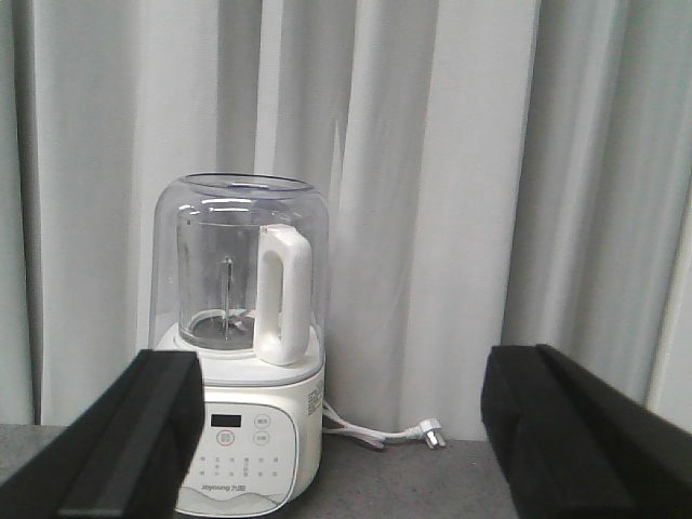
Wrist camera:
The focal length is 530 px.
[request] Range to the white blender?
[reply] Roughly 0.589 metres
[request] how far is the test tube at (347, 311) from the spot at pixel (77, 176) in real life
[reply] Test tube not found
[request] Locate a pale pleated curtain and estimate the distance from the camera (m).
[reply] (453, 161), 0.723 metres
